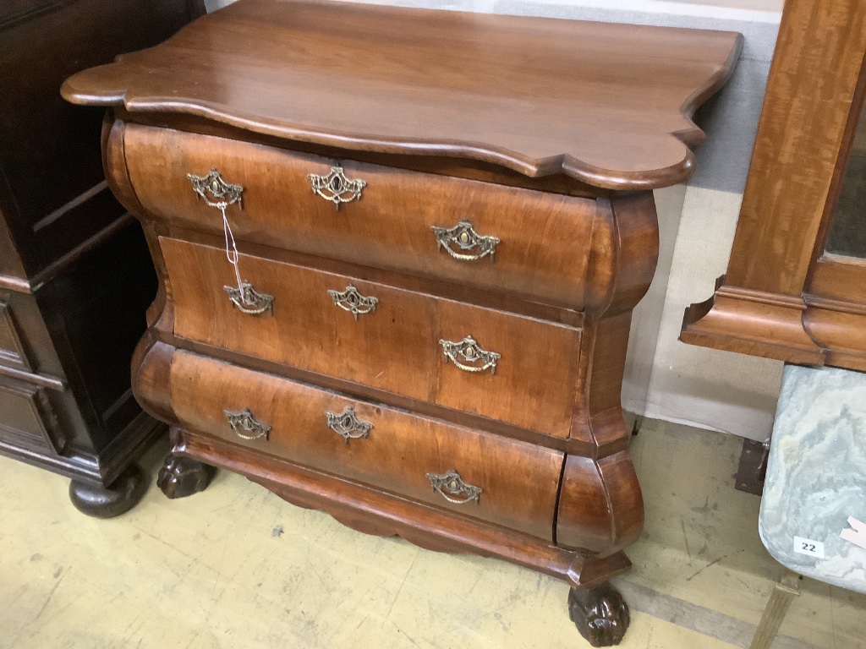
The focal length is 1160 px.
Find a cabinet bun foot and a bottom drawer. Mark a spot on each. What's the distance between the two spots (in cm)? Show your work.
Cabinet bun foot: pixel (110, 494), depth ≈ 199.0 cm
Bottom drawer: pixel (371, 444), depth ≈ 173.4 cm
Gap in the image plane ≈ 47.4 cm
Depth gap = 199.0 - 173.4 = 25.6 cm
Straight-line distance = sqrt(gap in the image plane^2 + depth gap^2) = sqrt(47.4^2 + 25.6^2) = 53.9 cm
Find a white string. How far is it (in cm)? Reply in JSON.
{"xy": [230, 247], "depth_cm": 166.2}
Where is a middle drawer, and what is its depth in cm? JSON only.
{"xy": [381, 337], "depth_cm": 164.1}
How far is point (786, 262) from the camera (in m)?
1.56
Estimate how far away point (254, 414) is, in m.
1.80
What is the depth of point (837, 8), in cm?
140.1
